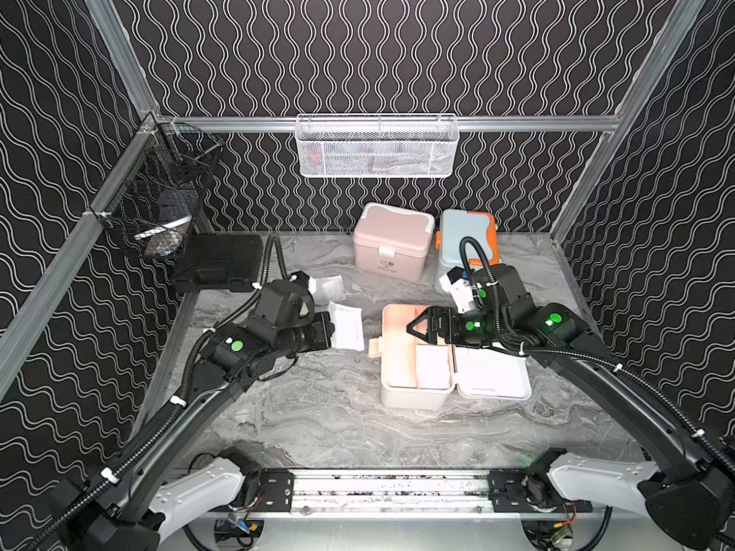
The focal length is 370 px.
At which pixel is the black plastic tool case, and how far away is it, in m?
(231, 261), 1.092 m
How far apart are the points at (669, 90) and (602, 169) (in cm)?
25.0
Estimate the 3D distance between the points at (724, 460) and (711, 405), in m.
0.415
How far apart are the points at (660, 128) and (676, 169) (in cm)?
12.0
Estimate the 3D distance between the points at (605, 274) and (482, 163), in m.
0.464
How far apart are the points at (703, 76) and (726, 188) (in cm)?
24.4
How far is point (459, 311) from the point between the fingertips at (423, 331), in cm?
10.4
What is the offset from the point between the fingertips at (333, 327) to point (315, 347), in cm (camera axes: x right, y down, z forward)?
-2.5, 2.1, -9.8
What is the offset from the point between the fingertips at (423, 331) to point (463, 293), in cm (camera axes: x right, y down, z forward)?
6.5, -7.9, -5.8
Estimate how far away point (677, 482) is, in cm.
42.0
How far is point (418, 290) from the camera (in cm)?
109.0
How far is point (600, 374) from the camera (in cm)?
46.5
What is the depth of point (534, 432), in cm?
83.8
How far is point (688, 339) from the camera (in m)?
0.747
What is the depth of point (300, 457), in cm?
80.5
